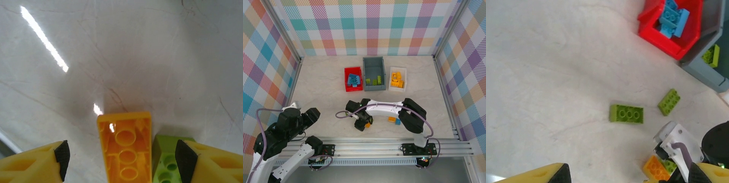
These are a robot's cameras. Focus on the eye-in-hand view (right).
**Question:** Would the bricks at pixel (626, 114) go between two walls 2 cm apart? (Y/N)
**Answer:** N

**Question:** how long is the bricks at pixel (626, 114) actually, not in the image
(Unit: centimeters) Tell me briefly.
**Answer:** The maximum extent of the bricks at pixel (626, 114) is roughly 6.7 cm.

**Question:** How far away from the viewer does the bricks at pixel (626, 114) sit? (Unit: centimeters) Tell me briefly.
**Answer:** Along the camera's viewing axis, the bricks at pixel (626, 114) is 38.8 cm out.

